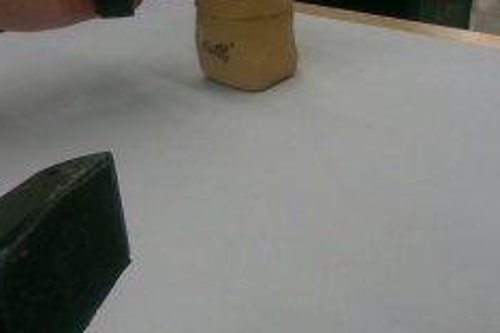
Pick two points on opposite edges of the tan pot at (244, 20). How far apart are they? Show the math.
Actual size ≈ 7.7 cm
Opposite edges: (195, 35), (291, 29)
Apparent size = √((291 - 195)² + (35 - 29)²) = 96 px
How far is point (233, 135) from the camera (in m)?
0.314
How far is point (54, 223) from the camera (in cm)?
6.9
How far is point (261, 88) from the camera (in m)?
0.372
